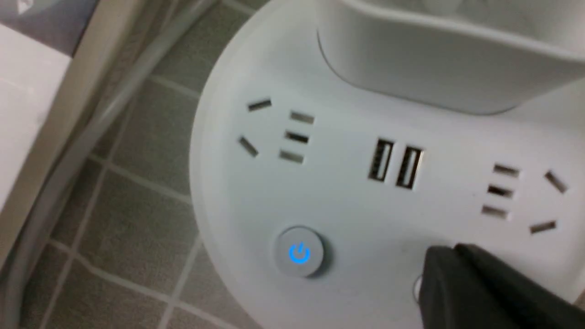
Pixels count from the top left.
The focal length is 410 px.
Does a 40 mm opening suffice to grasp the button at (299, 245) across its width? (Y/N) Y
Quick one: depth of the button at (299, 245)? I'd estimate 127 mm.
